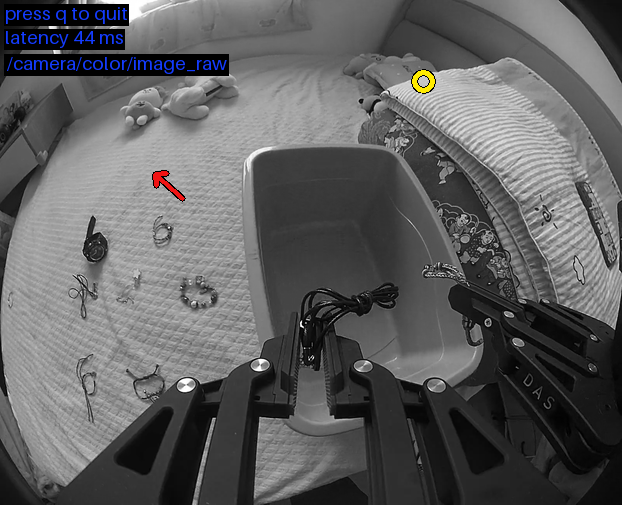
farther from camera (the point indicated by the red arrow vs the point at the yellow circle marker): The point indicated by the red arrow
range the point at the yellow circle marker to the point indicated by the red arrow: 66.5 centimeters
